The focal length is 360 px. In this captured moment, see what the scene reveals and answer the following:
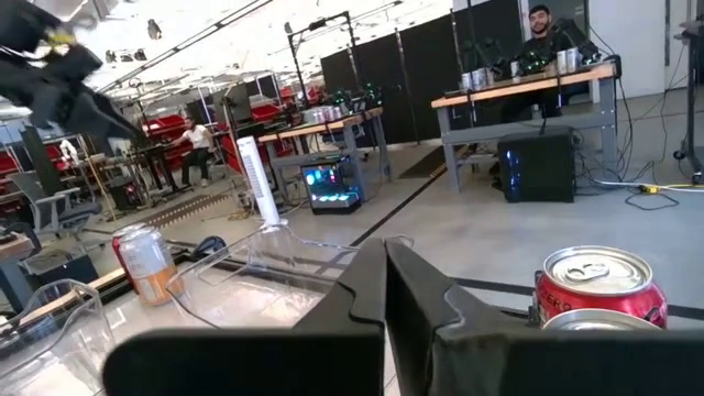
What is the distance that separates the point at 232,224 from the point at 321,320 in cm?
354.0

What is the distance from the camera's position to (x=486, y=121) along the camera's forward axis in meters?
2.952

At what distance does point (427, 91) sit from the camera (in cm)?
376.5

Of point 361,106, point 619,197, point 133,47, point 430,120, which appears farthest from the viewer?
point 133,47

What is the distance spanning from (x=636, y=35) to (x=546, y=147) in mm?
2819

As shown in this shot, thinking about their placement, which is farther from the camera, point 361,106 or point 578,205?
point 361,106

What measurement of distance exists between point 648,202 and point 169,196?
513.1cm

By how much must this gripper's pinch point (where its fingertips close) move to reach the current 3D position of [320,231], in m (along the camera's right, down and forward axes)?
(-0.267, 0.278, 2.951)

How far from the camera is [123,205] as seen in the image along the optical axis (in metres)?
4.528

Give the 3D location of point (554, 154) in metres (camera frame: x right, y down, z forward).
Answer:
(1.479, -0.307, 2.554)

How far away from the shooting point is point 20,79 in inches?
18.81

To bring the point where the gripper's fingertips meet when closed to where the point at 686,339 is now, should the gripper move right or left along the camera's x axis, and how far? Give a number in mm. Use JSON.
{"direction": "right", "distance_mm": 23}

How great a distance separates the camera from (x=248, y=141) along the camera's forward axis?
3069mm

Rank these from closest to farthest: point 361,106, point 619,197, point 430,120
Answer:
point 619,197
point 361,106
point 430,120

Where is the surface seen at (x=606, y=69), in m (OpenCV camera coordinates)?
(1.450, -0.719, 1.988)

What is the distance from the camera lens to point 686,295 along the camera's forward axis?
1466 mm

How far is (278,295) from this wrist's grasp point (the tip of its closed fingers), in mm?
462

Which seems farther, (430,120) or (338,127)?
(430,120)

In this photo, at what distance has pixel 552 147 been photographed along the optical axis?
254.3cm

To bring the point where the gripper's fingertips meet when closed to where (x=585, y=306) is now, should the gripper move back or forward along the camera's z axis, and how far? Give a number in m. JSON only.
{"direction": "forward", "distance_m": 0.081}

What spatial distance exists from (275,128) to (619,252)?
3.604 m

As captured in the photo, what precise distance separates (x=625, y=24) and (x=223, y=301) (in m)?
5.319

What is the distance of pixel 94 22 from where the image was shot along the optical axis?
406.9 centimetres

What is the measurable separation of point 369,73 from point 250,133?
1491 mm

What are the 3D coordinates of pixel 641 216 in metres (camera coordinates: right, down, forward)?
(1.784, 0.118, 2.151)

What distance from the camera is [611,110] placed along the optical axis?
96.31 inches

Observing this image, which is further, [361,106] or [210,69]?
[210,69]
